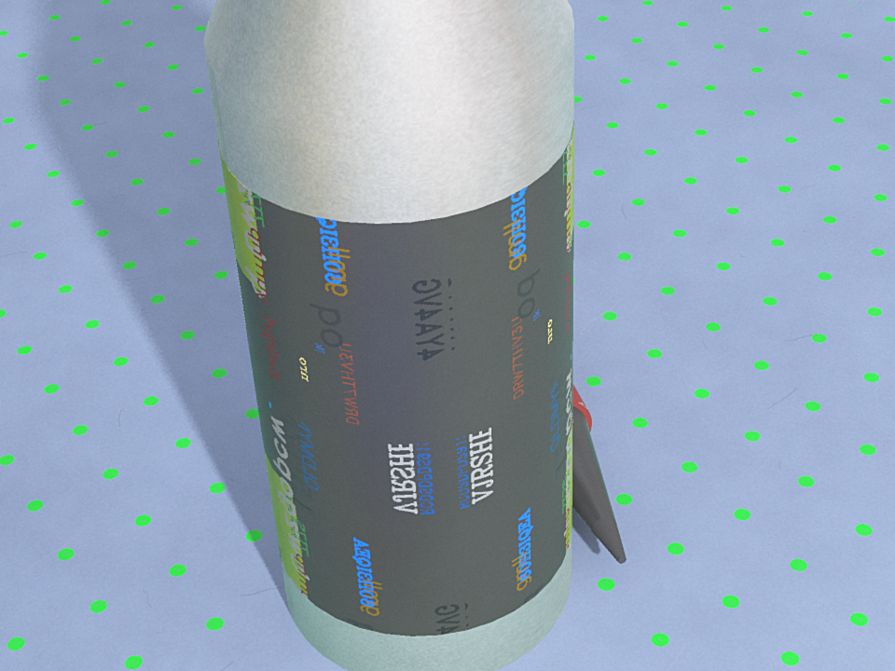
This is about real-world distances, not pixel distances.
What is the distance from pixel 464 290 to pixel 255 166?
0.04 m

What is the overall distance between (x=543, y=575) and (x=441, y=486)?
0.04 meters

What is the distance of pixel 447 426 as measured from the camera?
0.962 feet

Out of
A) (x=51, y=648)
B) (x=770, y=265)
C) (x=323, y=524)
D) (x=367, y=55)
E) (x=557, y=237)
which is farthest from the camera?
(x=770, y=265)

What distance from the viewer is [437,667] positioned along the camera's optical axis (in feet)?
1.09

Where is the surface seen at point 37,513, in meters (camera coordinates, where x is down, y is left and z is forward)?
(0.040, 0.093, 0.379)

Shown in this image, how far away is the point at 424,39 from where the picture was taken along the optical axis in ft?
0.82

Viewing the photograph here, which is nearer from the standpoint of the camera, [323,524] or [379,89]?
[379,89]

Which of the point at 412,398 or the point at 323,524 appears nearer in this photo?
the point at 412,398

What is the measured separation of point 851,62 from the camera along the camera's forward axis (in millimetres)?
522

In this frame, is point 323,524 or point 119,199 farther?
point 119,199

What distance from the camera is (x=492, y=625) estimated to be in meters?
0.33

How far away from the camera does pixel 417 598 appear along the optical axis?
31.9 centimetres

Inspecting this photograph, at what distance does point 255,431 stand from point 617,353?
0.299ft

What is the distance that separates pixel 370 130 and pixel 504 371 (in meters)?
0.06

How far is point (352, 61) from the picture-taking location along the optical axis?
0.827 feet

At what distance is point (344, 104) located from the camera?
254 millimetres

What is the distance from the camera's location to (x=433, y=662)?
1.086 ft

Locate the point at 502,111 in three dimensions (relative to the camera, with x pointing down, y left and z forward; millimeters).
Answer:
(-35, -8, 259)

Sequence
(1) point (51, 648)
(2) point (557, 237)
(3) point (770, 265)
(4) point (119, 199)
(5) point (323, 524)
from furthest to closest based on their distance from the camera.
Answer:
(4) point (119, 199)
(3) point (770, 265)
(1) point (51, 648)
(5) point (323, 524)
(2) point (557, 237)

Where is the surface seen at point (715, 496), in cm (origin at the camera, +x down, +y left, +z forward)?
(3.6, -6.0, 37.4)

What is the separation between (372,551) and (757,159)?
0.22 metres
